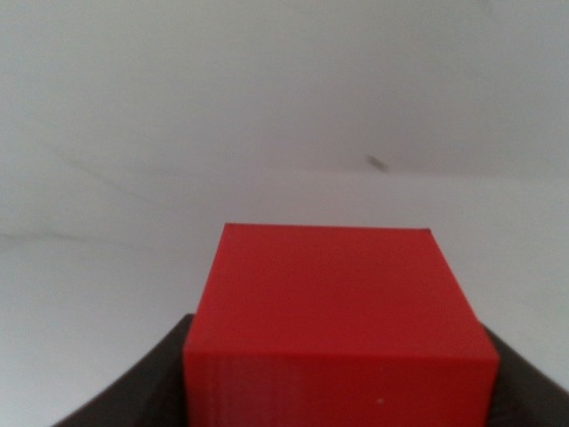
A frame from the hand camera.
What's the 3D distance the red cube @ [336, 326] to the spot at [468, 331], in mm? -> Roughly 27 mm.
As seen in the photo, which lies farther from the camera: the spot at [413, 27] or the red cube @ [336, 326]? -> Farther: the spot at [413, 27]
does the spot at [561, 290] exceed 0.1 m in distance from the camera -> Yes
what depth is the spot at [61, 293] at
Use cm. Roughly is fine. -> 20 cm.
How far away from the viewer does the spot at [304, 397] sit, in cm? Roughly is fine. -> 9 cm or so.
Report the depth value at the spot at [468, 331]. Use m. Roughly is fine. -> Estimated at 0.10 m.
